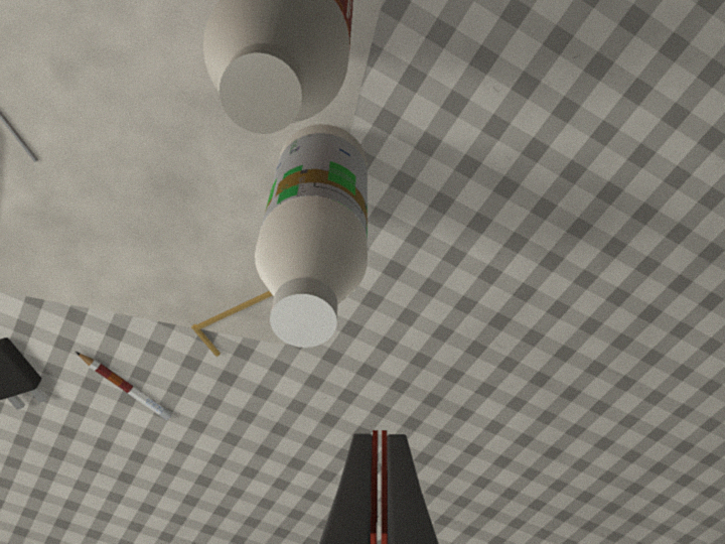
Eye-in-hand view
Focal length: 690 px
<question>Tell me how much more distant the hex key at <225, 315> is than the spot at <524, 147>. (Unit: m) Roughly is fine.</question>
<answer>0.07 metres.</answer>
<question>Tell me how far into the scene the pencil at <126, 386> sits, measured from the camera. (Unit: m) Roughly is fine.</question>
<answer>0.55 metres.</answer>
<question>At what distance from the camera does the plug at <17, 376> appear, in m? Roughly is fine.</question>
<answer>0.53 metres.</answer>
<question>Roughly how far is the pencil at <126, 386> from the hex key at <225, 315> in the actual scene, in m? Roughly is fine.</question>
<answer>0.11 metres.</answer>
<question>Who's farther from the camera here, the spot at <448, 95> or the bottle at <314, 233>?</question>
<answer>The spot at <448, 95>.</answer>
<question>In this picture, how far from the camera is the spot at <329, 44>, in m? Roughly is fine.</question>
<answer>0.28 metres.</answer>
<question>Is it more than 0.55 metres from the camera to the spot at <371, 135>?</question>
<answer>No.</answer>
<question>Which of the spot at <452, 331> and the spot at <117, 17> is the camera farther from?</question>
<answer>The spot at <452, 331>.</answer>
